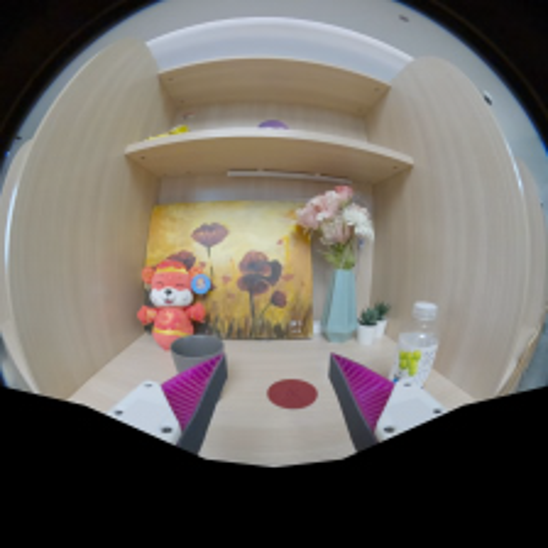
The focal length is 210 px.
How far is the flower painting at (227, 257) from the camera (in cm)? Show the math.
Actual size ≈ 38.9 cm
Opposite edges: (227, 201), (227, 336)
Size in the image = 336 - 201 = 135 px
Depth = focal length * actual size / size in the image = 210 * 38.9 / 135 = 60.5 cm
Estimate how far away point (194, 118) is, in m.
0.59
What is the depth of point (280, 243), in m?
0.60
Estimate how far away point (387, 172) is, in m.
0.51
